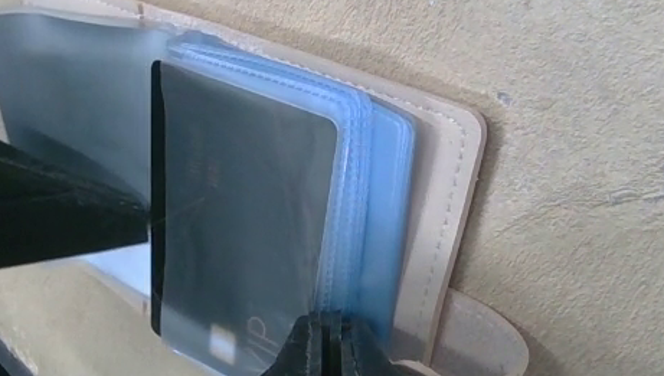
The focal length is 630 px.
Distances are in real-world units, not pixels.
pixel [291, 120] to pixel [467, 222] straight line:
4.4 cm
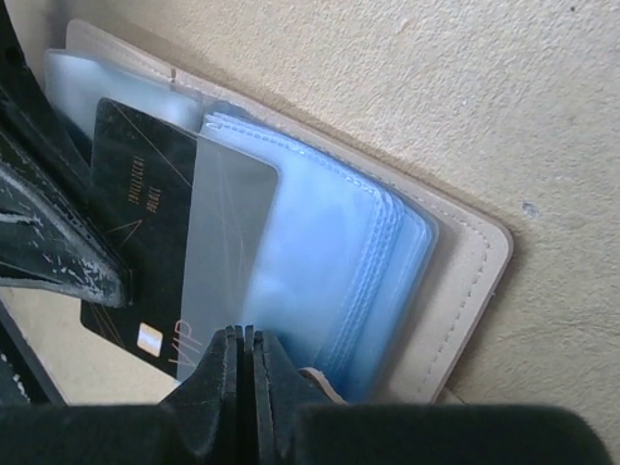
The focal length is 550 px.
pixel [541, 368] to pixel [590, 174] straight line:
4.0 cm
